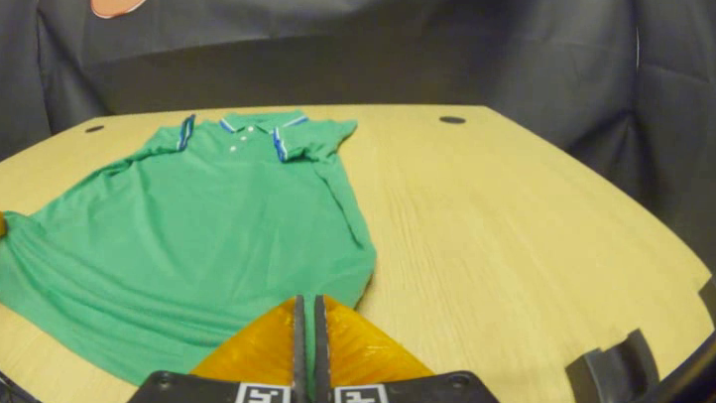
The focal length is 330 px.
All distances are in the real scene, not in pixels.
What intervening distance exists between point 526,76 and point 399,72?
1.023 ft

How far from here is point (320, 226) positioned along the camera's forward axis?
295mm

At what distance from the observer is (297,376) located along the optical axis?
84mm

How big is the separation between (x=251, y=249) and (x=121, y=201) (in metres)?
0.200

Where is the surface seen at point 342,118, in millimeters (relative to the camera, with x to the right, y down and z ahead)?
(-28, -185, 611)

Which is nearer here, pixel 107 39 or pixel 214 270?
pixel 214 270

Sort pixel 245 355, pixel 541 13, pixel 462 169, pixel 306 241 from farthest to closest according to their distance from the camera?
pixel 541 13
pixel 462 169
pixel 306 241
pixel 245 355

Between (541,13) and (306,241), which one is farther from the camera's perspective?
(541,13)

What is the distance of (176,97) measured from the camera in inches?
27.04

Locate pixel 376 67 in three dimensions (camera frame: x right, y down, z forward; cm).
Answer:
(4.9, -33.4, 65.4)

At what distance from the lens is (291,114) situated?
60.3cm

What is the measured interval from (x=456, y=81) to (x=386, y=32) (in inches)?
8.27

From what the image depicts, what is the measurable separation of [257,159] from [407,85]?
0.434m

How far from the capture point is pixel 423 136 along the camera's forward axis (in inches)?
20.41

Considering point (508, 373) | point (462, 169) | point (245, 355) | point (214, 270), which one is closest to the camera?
point (245, 355)

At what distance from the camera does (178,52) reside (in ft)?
1.999

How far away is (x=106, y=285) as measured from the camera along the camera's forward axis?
192 mm

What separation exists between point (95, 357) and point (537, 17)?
3.038ft

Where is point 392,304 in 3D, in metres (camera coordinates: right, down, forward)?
(0.026, 0.082, 0.214)

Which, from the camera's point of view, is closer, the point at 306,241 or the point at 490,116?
the point at 306,241

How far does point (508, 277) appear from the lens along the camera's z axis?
0.758ft

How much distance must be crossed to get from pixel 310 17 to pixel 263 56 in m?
0.151

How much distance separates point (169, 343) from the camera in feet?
0.525
